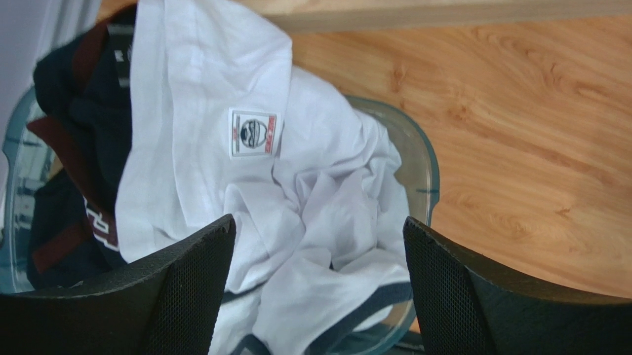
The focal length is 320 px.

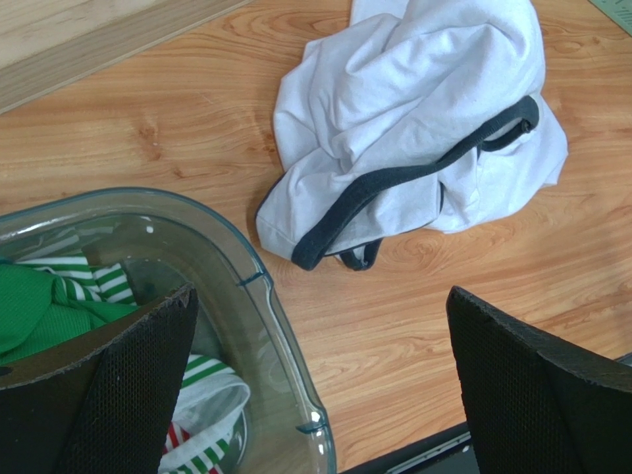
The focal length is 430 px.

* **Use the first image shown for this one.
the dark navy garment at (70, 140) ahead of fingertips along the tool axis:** 82 mm
